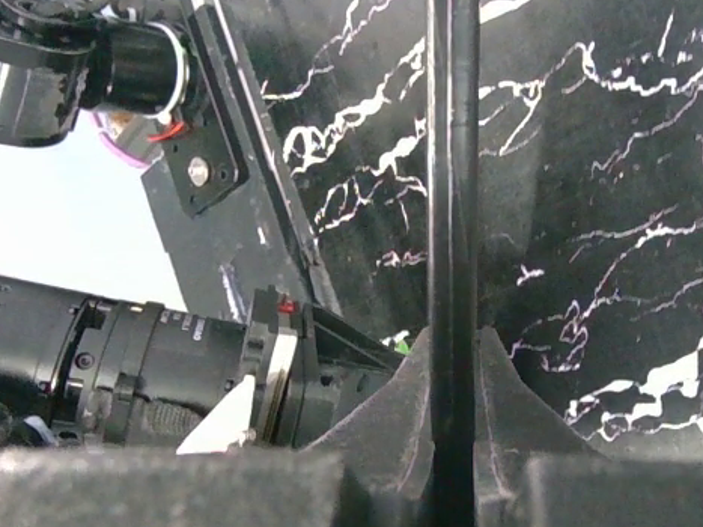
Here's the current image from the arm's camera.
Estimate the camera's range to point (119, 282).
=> The camera is 0.582 metres from point (119, 282).
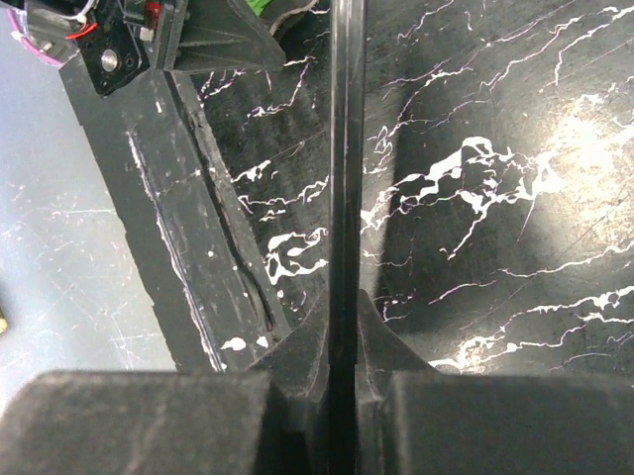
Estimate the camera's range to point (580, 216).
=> The camera is 0.275 metres from point (580, 216).
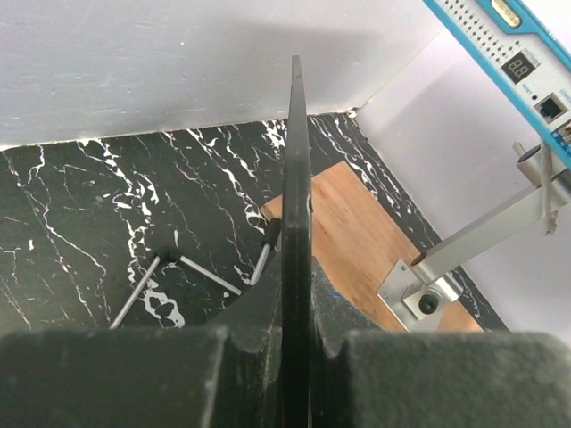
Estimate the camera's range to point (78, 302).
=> The camera is 0.292 metres from point (78, 302).
